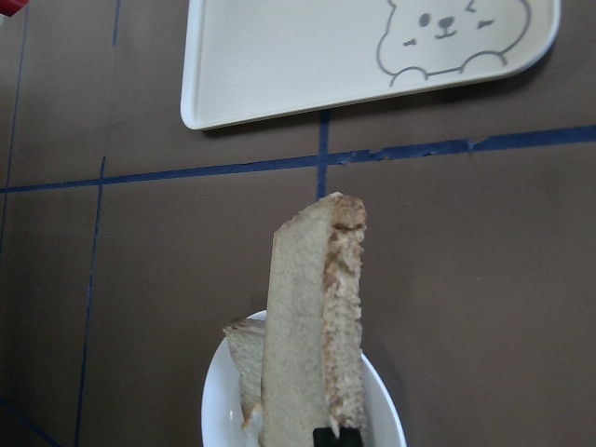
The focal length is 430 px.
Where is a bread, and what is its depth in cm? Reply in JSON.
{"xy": [311, 382], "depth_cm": 13.6}
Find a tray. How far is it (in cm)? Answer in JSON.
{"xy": [264, 58], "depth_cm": 44.0}
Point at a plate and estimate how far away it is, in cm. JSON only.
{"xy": [220, 407], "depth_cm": 38.4}
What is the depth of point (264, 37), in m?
0.442
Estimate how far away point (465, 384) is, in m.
0.287
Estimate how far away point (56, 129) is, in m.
0.761
